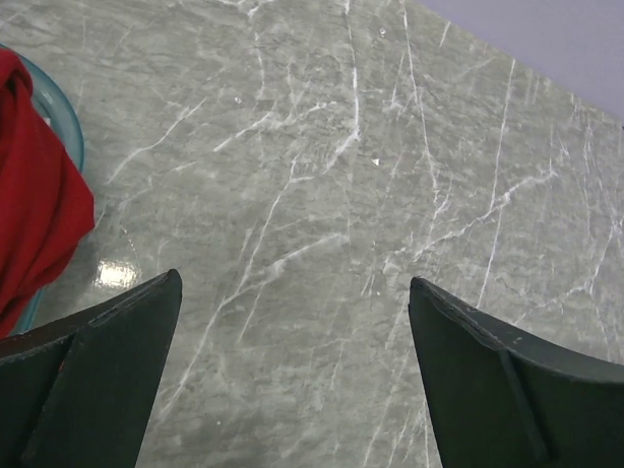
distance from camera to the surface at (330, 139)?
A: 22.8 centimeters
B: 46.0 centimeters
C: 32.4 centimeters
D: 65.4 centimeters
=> B
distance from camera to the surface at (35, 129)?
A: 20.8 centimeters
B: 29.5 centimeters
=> A
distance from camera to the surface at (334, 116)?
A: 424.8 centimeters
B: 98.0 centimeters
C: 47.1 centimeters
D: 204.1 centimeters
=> C
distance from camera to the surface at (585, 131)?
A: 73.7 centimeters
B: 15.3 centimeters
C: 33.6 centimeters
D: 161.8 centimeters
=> A
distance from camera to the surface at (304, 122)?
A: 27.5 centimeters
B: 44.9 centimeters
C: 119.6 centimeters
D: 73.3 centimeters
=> B
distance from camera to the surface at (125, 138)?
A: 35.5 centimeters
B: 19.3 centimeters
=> A
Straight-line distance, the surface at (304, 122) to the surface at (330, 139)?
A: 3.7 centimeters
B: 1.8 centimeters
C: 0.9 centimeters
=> A
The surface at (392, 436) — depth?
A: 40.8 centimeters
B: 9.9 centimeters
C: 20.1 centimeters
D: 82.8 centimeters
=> A
